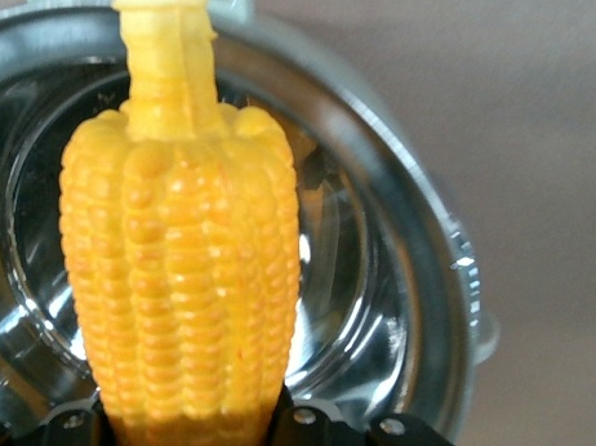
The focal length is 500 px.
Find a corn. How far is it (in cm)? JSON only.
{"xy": [178, 201], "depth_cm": 9.4}
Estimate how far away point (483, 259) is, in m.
0.289
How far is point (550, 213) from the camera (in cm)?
27.5
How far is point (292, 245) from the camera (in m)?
0.108
